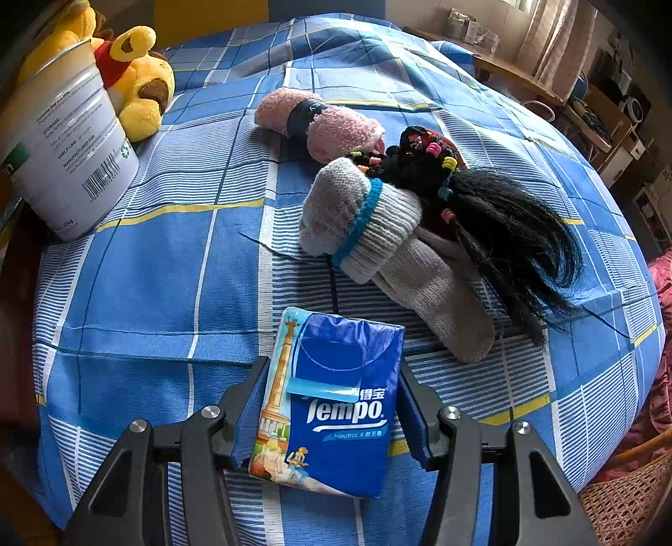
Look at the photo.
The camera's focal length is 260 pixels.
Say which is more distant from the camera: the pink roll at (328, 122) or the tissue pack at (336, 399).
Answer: pink roll
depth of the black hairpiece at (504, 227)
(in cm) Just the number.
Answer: 10.1
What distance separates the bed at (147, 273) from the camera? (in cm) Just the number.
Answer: 13.8
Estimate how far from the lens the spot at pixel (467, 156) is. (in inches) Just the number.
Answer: 8.0
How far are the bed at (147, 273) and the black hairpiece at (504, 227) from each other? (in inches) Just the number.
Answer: 8.2
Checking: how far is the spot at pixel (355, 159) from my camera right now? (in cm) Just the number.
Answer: 14.5
